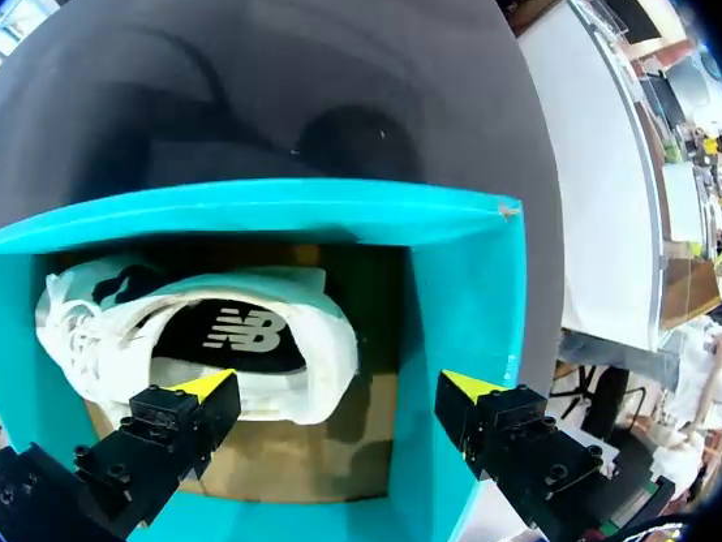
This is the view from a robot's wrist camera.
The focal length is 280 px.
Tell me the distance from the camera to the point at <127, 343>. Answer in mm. Roughly 92 millimetres
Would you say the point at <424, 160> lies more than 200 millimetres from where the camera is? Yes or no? Yes
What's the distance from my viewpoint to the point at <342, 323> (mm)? Roughly 142 millimetres
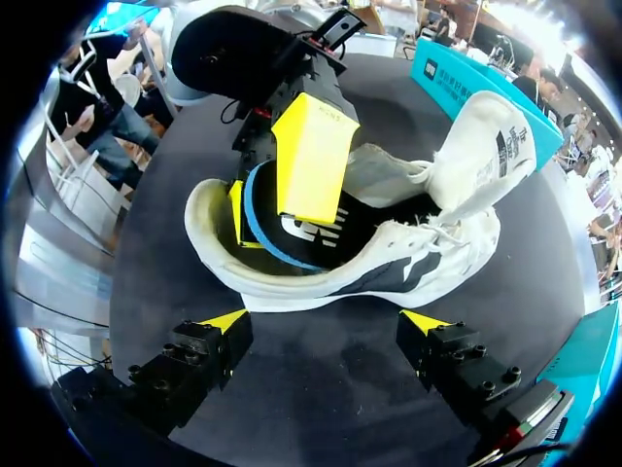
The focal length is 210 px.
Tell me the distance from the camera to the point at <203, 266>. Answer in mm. Roughly 200 millimetres
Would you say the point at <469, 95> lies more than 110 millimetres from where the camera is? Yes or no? Yes
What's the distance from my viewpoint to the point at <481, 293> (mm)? Roughly 186 millimetres
